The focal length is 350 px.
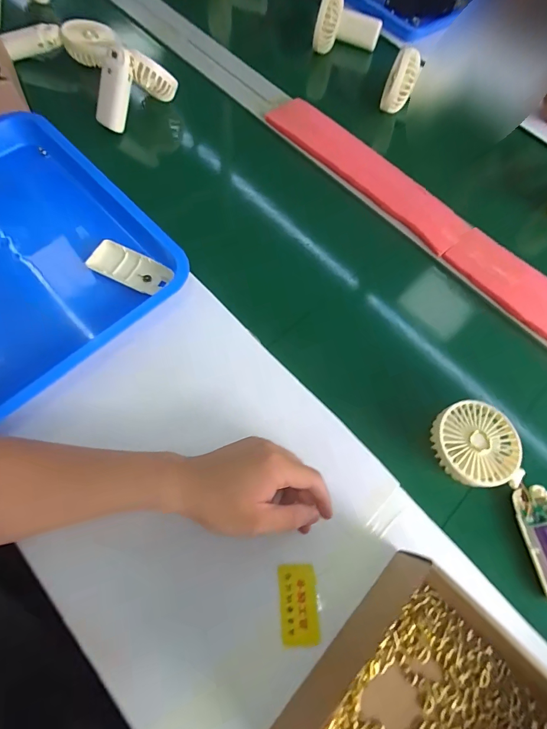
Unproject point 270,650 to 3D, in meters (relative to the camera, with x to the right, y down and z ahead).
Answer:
(-0.003, 0.269, 0.340)

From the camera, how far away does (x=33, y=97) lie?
0.659 meters

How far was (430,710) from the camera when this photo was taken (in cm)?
31.0

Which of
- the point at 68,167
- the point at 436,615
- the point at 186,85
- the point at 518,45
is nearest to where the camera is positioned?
the point at 436,615

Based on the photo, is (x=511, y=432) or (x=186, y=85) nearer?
(x=511, y=432)

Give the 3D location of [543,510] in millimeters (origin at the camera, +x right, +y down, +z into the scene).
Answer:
(285, 153, 375)

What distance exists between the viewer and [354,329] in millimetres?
1609

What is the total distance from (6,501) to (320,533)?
0.288 meters

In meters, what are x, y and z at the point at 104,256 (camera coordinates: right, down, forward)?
(-0.213, -0.137, 0.442)

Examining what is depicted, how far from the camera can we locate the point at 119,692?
1.058 ft

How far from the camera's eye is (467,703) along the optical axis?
1.026ft

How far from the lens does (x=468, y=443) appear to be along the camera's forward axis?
0.381 metres

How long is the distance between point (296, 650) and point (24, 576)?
258mm

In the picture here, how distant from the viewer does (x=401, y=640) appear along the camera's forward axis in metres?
0.325

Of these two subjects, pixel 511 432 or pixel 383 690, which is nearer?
pixel 383 690

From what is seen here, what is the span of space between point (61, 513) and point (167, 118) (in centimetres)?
65.6

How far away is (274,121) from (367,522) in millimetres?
599

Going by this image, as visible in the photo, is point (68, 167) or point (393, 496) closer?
point (393, 496)

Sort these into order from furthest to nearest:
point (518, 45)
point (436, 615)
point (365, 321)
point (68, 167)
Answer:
point (365, 321), point (518, 45), point (68, 167), point (436, 615)

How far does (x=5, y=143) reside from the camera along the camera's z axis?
19.29 inches

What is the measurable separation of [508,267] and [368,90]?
1.818 feet

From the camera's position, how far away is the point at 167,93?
55.3 centimetres

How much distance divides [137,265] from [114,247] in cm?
3.9
